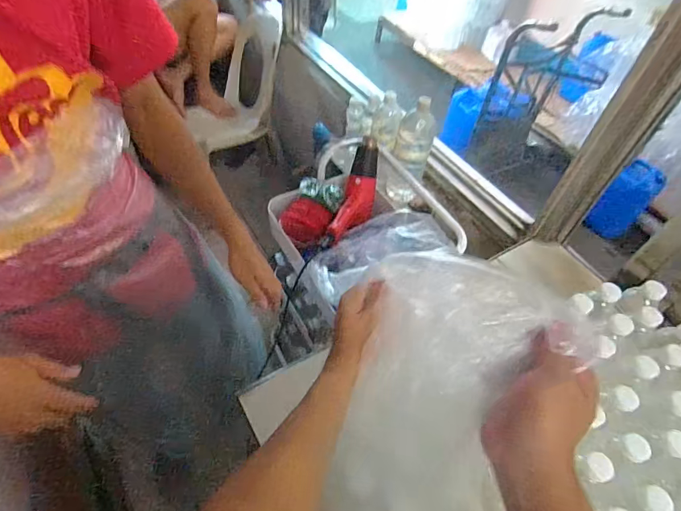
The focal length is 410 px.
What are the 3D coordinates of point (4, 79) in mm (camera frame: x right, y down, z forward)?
(-307, -160, 380)

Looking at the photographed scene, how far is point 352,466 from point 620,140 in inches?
29.17

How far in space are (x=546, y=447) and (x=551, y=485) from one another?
2.6cm

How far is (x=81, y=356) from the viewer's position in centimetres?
60.1

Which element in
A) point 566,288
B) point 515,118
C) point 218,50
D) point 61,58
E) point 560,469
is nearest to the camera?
point 560,469

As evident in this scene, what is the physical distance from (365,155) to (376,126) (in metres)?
0.155

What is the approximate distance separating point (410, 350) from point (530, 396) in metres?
0.121

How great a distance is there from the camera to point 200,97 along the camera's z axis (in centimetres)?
193.5

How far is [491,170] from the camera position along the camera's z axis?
2647 mm

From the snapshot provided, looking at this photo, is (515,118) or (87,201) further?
(515,118)

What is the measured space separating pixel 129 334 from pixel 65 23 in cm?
42.9

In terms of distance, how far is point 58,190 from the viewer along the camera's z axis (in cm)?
46.2

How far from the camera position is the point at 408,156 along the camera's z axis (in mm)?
1064

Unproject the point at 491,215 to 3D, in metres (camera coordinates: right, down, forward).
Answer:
(0.410, -0.107, 1.118)

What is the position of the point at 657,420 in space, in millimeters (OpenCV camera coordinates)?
(457, 238, 590)

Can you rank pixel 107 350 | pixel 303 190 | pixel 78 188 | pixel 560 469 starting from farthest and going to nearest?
pixel 303 190 → pixel 107 350 → pixel 78 188 → pixel 560 469

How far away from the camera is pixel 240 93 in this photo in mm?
2060

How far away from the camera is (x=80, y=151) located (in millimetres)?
468

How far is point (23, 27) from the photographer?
1.285 ft

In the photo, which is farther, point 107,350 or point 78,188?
point 107,350

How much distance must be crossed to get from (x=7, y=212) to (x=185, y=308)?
33.4 cm

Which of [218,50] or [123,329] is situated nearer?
[123,329]

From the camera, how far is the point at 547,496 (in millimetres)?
300
